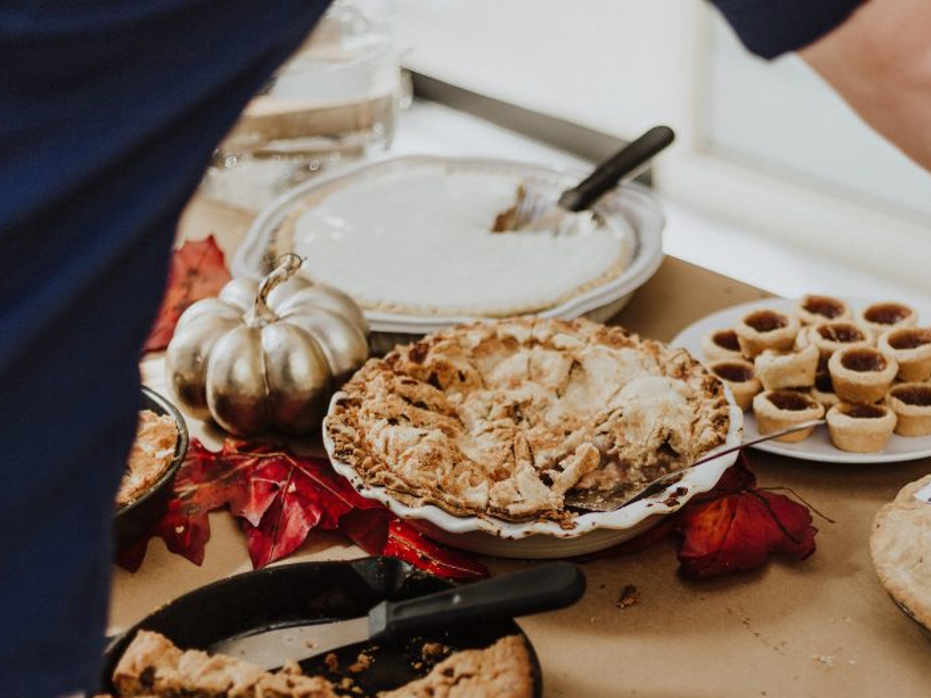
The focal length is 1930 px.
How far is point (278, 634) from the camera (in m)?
1.05
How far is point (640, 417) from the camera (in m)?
1.16
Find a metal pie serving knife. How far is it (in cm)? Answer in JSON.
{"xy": [416, 615], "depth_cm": 99.7}
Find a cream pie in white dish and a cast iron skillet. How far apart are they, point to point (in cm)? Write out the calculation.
Cream pie in white dish: at (446, 246), depth ≈ 146.3 cm
Cast iron skillet: at (387, 672), depth ≈ 102.2 cm
Difference in the image plane ≈ 27.3 cm
Depth difference = 146.3 − 102.2 = 44.1 cm
Distance = √(difference in the image plane² + depth difference²) = √(27.3² + 44.1²) = 51.9 cm
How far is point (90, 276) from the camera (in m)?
0.81
